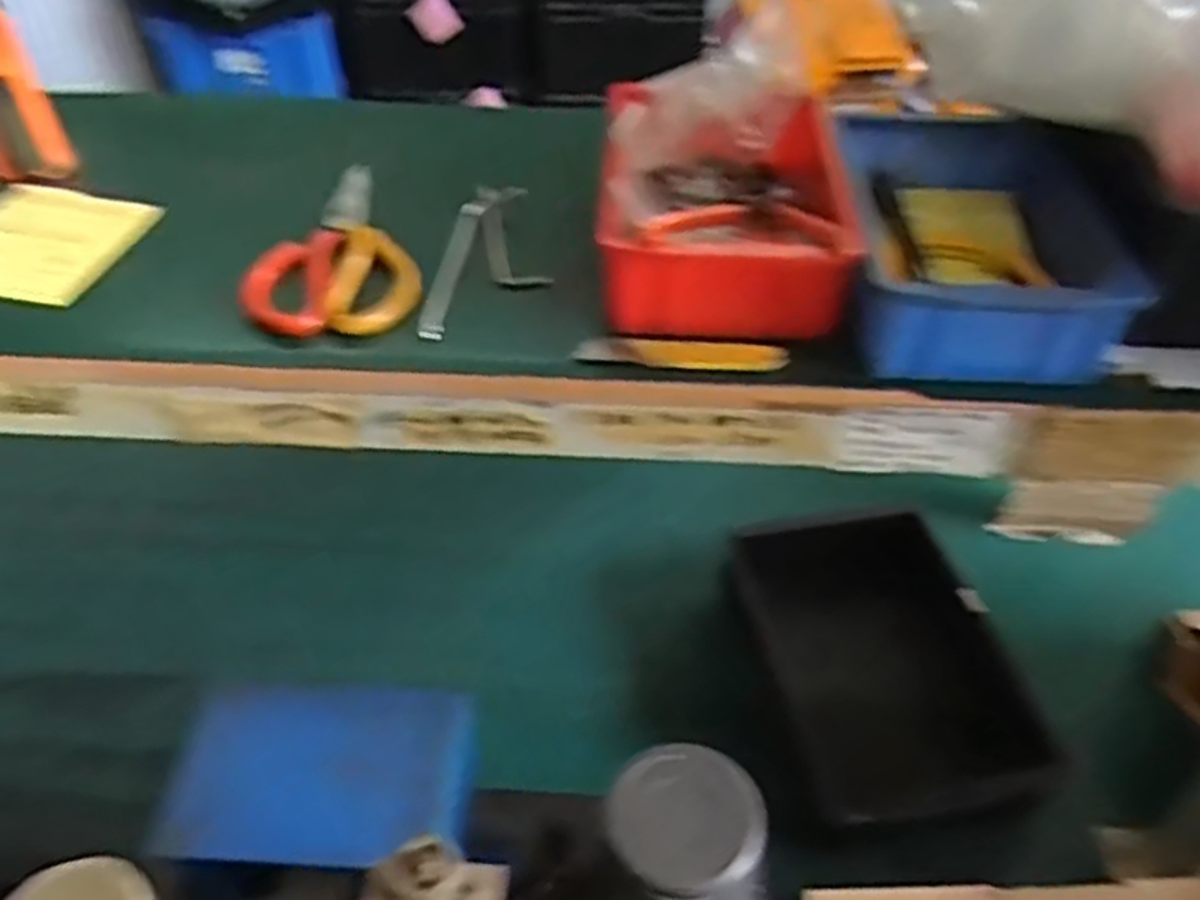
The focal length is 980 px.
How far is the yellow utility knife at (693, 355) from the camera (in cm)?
50.8
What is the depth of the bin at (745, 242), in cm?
55.7
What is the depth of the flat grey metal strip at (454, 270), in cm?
56.8
